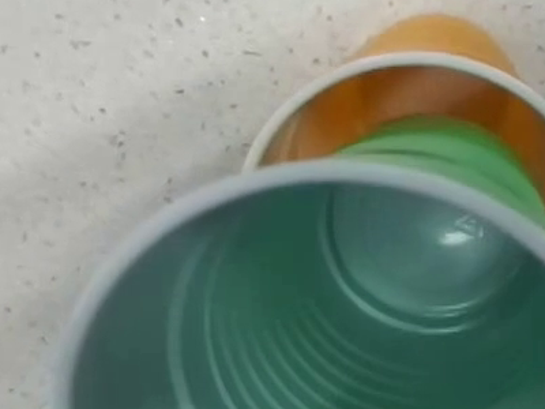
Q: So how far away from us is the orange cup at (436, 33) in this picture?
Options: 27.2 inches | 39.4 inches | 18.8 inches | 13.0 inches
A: 13.0 inches
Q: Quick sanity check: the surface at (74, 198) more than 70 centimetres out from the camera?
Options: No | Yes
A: No
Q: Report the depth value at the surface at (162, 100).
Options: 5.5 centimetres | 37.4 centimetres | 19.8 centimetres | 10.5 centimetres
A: 37.4 centimetres
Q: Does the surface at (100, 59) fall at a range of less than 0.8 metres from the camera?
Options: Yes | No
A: Yes
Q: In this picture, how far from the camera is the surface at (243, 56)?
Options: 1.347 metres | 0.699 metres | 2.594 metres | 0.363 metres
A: 0.363 metres
